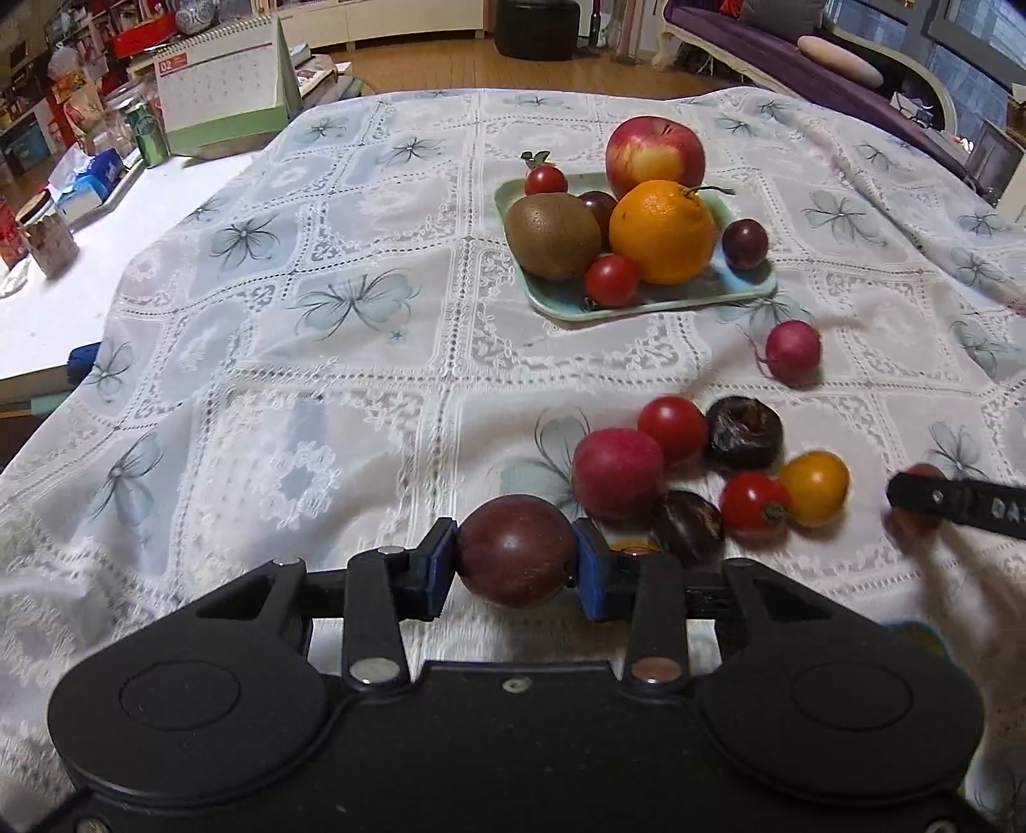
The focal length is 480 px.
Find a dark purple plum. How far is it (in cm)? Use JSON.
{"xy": [517, 552], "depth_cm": 13.2}
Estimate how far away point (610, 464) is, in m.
0.196
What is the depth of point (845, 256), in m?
0.321
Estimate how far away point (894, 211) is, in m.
0.409
